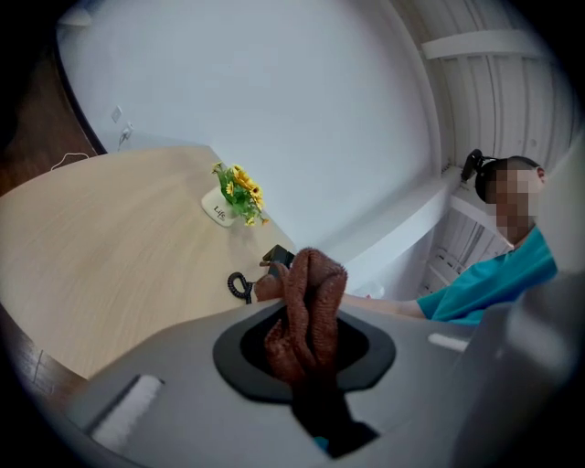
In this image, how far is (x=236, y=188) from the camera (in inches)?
14.13

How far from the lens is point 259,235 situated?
24.86 inches

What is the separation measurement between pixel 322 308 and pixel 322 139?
1.00m

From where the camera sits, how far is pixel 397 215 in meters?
1.15

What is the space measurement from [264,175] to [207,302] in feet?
2.69

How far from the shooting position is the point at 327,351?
0.232ft

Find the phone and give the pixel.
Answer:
[277, 258]

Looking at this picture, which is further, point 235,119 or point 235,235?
point 235,119

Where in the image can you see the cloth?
(306,311)

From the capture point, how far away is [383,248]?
117.6cm

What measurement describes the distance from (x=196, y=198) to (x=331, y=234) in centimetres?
111.1

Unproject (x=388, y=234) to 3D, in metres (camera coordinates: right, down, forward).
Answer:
(0.833, 0.022, 1.095)

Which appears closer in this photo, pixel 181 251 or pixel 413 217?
pixel 181 251

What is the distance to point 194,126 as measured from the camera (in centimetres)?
60.0

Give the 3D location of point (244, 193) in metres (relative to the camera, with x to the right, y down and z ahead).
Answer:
(-0.142, -0.110, 0.373)

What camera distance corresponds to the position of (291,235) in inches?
46.01

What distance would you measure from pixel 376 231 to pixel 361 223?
16.4cm

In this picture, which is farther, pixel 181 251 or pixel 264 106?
pixel 264 106

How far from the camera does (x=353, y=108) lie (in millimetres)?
715
